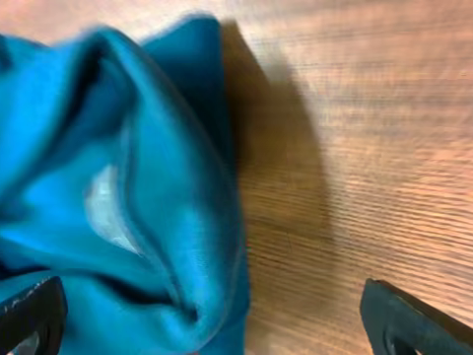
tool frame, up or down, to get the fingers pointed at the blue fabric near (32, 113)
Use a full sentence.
In the gripper's own frame, pointing straight at the blue fabric near (32, 113) requires the gripper to move up.
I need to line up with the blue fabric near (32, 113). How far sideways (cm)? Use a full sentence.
Relative to the jaws, the side-to-side position of the blue fabric near (32, 113) is 8.6 cm to the left.
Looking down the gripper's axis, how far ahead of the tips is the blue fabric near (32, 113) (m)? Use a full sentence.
The gripper's remaining advance to be level with the blue fabric near (32, 113) is 0.071 m.
